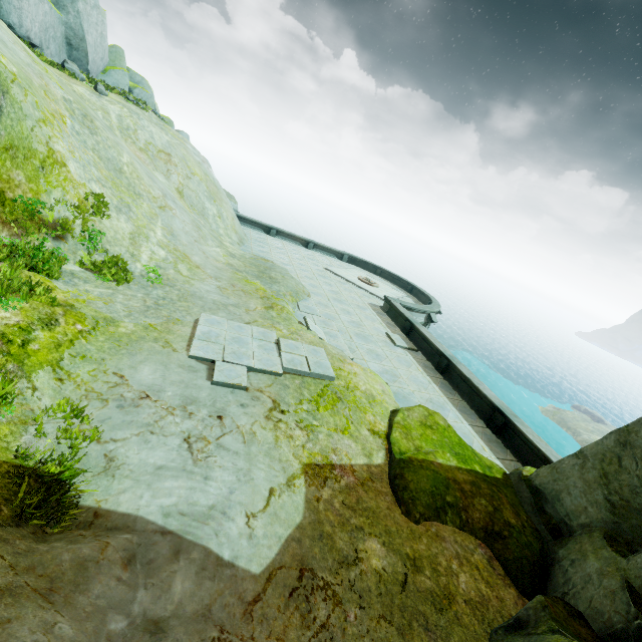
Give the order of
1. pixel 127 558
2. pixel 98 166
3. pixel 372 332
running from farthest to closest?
pixel 372 332
pixel 98 166
pixel 127 558

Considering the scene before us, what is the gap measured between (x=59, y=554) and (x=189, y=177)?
20757mm

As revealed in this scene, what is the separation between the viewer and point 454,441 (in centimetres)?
870

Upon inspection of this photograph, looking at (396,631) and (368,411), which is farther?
(368,411)

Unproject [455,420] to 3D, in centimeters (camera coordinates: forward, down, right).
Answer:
(1141, 355, 480)

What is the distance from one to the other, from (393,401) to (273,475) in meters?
5.19

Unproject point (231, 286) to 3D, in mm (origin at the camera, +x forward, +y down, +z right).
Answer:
(13047, -1407, -3649)

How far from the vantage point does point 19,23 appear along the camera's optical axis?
1544 cm

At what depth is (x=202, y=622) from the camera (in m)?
3.55

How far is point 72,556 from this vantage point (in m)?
3.10

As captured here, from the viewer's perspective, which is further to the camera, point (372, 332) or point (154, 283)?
point (372, 332)

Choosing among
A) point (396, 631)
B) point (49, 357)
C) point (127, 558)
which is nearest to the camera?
point (127, 558)

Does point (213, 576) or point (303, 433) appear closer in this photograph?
point (213, 576)

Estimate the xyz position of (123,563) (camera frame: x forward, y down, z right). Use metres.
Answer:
(3.56, 2.69, -2.19)

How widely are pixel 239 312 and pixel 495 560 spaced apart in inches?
366

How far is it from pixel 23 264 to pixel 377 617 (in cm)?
972

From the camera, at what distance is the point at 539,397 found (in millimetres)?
51531

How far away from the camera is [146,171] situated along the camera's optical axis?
14.7m

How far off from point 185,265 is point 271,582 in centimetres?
1088

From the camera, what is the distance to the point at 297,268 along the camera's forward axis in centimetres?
2231

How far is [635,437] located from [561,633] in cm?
441

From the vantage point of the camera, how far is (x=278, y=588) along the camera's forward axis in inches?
165

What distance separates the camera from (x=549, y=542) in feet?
21.8
